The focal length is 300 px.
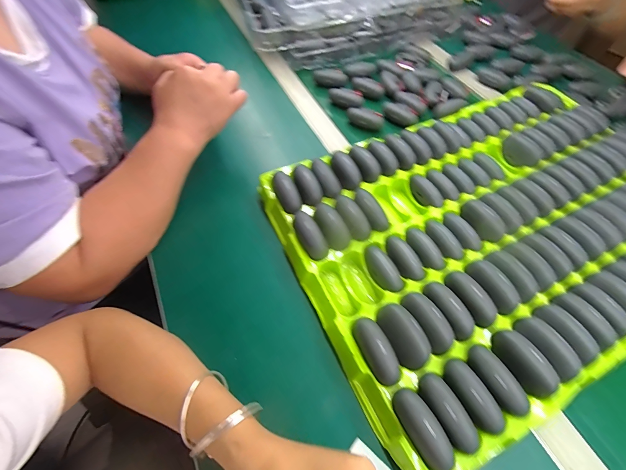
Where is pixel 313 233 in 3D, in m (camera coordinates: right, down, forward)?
(0.001, -0.002, 0.361)

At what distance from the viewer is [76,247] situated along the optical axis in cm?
31.1

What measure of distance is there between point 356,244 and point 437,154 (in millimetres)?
216

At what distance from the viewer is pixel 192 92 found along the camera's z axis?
377 millimetres

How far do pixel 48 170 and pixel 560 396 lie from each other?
555 millimetres

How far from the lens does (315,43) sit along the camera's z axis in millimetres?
593

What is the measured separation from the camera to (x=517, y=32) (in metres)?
0.698

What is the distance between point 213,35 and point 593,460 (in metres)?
1.221

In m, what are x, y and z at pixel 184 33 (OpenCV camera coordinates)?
(-0.395, -0.621, 0.927)

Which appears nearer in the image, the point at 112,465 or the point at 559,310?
the point at 559,310

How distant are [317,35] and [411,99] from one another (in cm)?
22.3

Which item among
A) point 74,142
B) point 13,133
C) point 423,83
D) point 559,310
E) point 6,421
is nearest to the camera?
point 6,421

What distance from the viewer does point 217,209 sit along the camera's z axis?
48.1 centimetres

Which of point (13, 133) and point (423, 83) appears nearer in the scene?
point (13, 133)

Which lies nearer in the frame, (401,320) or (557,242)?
(401,320)

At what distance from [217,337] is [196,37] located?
39.31 inches

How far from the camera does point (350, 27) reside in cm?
59.6

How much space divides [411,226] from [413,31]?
1.662ft

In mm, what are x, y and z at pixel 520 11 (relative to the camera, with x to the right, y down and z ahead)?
(568, -612, 822)

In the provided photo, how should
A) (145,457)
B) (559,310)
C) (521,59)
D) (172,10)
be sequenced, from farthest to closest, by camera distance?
(172,10) > (145,457) > (521,59) > (559,310)

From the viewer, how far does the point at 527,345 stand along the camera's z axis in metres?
0.300

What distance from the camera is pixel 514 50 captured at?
25.78 inches

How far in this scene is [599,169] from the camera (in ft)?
1.453
